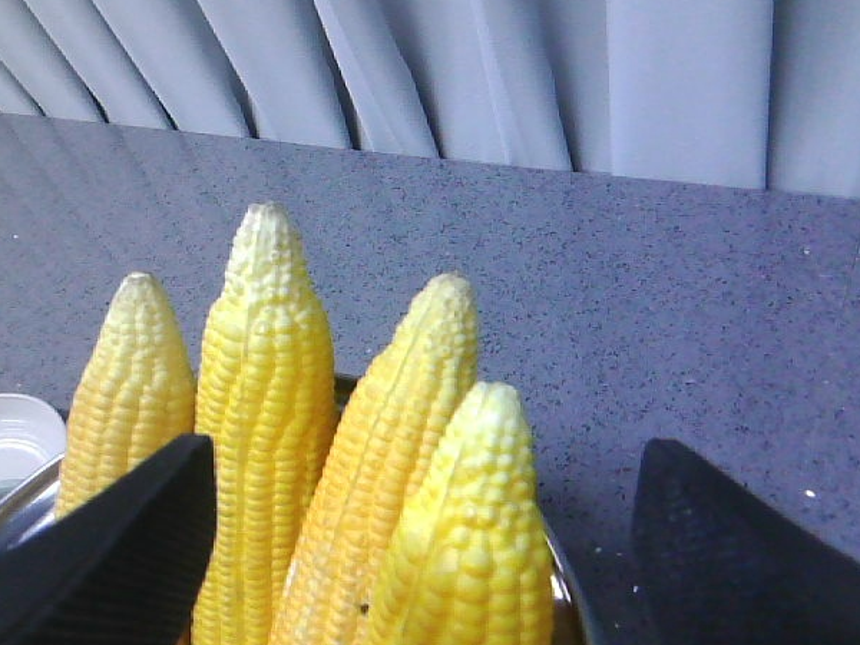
the corn @ (267, 413) lateral offset from jaws	left: 4.9 centimeters
the corn @ (267, 413) forward offset from the jaw tips along the gripper's pointing direction	9.1 centimeters
